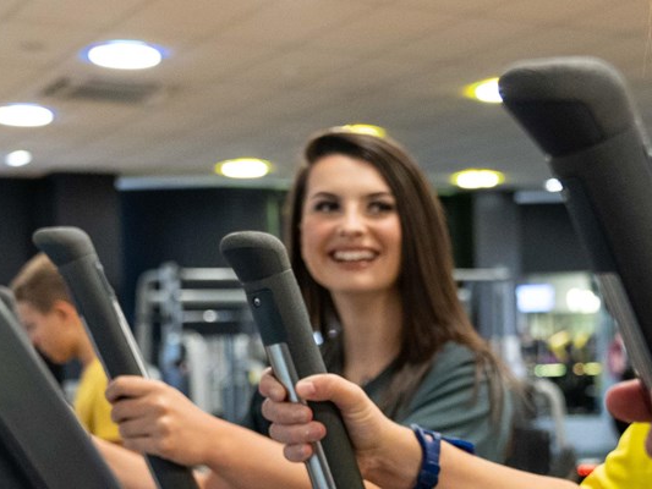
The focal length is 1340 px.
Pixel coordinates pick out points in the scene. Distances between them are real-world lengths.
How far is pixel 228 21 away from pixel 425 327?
3768mm

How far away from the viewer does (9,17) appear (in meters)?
5.48

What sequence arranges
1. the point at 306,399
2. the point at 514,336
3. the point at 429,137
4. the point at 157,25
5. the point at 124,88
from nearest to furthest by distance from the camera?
the point at 306,399 < the point at 157,25 < the point at 124,88 < the point at 429,137 < the point at 514,336

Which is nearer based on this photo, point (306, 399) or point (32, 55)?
point (306, 399)

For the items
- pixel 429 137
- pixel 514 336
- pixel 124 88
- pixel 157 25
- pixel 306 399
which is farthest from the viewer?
pixel 514 336

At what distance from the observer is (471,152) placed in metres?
9.89

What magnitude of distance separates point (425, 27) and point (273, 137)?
11.4ft

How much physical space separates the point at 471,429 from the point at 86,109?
21.1 feet

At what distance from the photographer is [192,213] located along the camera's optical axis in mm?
12520

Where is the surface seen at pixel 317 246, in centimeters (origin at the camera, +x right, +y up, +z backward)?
(-1, 0, -201)

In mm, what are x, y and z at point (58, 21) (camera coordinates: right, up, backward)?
(-1073, 900, -5527)

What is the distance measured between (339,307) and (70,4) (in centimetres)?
346

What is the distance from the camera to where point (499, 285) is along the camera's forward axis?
12176 millimetres

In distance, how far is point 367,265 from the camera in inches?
78.0

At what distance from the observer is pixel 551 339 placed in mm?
12515

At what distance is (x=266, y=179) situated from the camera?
39.1 feet

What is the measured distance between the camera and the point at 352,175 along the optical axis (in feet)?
6.59

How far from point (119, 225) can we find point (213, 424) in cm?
1041

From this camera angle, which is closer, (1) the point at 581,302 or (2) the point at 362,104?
(2) the point at 362,104

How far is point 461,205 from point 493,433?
1163 cm

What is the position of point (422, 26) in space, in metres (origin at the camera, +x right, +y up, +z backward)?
(0.40, 0.91, -5.56)

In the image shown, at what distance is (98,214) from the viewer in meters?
11.4
